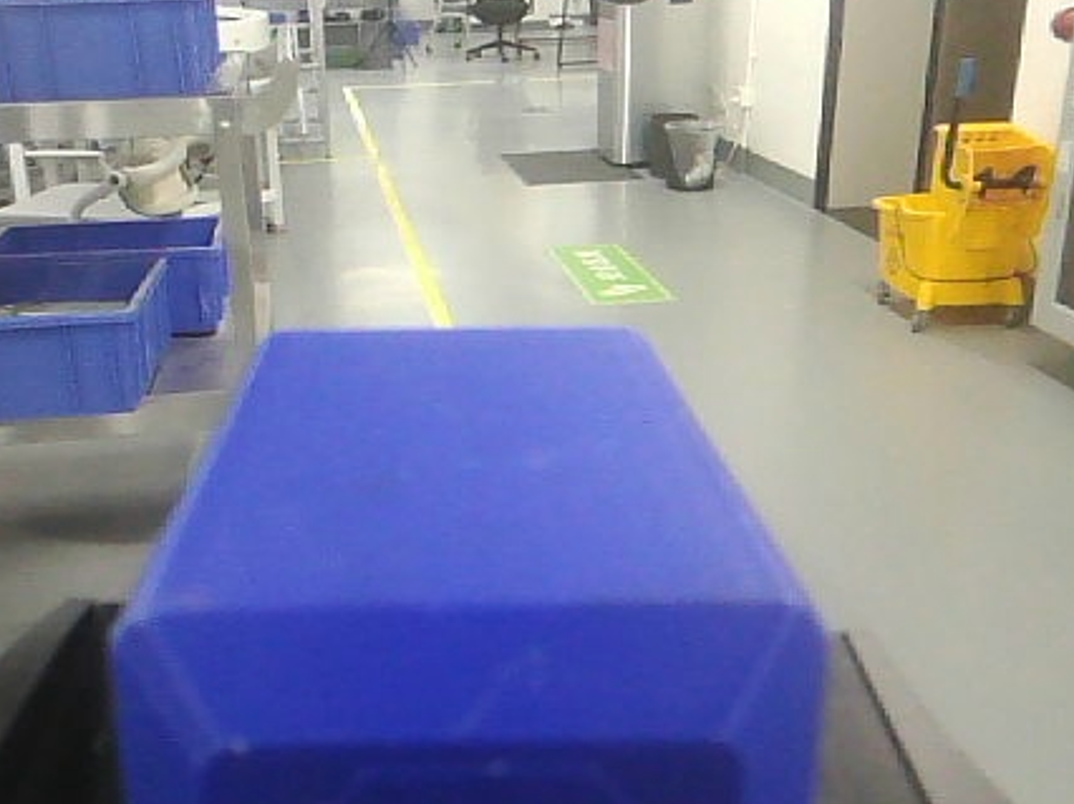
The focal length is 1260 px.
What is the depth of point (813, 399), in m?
2.996
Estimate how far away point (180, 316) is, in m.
2.340
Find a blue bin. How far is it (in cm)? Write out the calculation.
Pixel: (470, 648)
Edges: (117, 709), (818, 709)
Size in pixels = 818 - 117 = 701 px
True size ~ 4.3 cm
Distance from the camera = focal length * true size / size in pixels = 1260 * 4.3 / 701 = 7.7 cm
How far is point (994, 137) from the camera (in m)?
3.318
